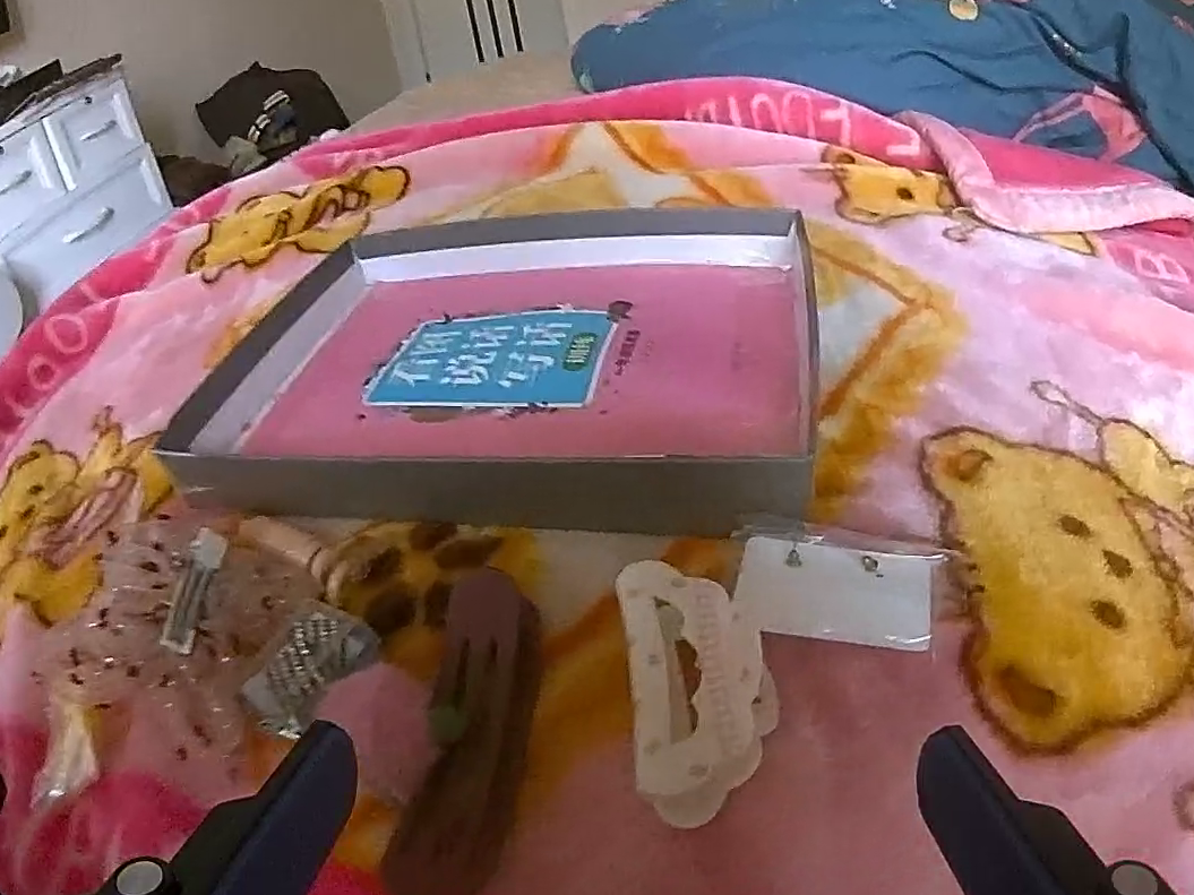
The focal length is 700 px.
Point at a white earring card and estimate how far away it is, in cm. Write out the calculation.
Pixel: (842, 595)
Endpoints: (738, 574), (937, 600)
Size in the image = √((937 - 738)² + (600 - 574)²) = 201 px
Actual size ≈ 6.7 cm
Depth = focal length · actual size / size in the image = 700 · 6.7 / 201 = 23.3 cm
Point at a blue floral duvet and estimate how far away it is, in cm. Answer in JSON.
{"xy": [984, 35], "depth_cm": 44.2}
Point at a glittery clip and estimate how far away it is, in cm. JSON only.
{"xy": [310, 669], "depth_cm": 20.3}
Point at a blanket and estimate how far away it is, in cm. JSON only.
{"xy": [1040, 431], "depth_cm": 27.3}
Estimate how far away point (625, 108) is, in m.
0.573
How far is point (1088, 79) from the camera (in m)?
0.449
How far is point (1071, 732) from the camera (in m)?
0.178
